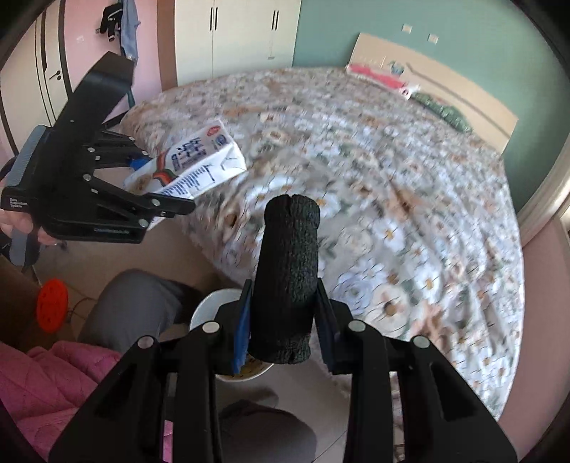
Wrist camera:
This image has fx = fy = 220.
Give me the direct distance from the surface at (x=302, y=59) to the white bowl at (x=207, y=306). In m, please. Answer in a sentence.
The distance separating the surface at (x=302, y=59) and the white bowl at (x=207, y=306) is roughly 2.958 metres.
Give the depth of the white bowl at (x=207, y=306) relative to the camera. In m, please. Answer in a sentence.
The camera is separated from the white bowl at (x=207, y=306) by 0.558 metres.
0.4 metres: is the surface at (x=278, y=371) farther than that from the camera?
yes
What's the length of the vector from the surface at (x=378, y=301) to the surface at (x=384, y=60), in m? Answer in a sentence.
The direct distance between the surface at (x=378, y=301) and the surface at (x=384, y=60) works out to 2.315 metres.
